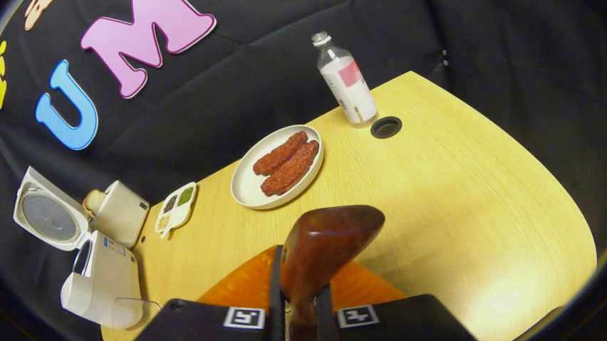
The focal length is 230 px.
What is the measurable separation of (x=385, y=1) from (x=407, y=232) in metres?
0.645

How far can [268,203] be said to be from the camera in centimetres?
34.3

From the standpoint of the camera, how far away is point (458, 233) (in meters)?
0.184

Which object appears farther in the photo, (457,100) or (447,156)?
(457,100)

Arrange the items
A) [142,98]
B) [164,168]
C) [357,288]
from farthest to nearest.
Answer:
[164,168] → [142,98] → [357,288]

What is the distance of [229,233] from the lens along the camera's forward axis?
37.4 cm

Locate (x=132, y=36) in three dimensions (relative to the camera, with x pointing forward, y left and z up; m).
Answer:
(0.361, 0.441, 0.372)

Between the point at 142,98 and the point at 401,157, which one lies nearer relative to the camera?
the point at 401,157

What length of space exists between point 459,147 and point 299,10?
492 mm

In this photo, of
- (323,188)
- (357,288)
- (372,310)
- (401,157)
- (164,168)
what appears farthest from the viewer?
(164,168)

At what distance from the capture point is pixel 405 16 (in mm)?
470

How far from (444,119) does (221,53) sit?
1.656ft

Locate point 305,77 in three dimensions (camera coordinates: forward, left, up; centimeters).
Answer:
(54.9, -0.6, 27.0)

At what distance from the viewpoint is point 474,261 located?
0.504 feet

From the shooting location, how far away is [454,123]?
275mm

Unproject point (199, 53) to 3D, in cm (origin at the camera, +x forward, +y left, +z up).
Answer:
(44.8, 25.4, 31.9)

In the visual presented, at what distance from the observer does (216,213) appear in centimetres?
43.9

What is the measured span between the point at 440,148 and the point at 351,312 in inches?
10.65

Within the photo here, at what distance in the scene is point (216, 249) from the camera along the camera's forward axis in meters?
0.360

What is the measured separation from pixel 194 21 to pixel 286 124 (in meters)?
0.405

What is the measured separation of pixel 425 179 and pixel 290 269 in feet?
0.745

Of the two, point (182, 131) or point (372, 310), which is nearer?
point (372, 310)

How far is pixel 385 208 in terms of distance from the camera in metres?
0.257
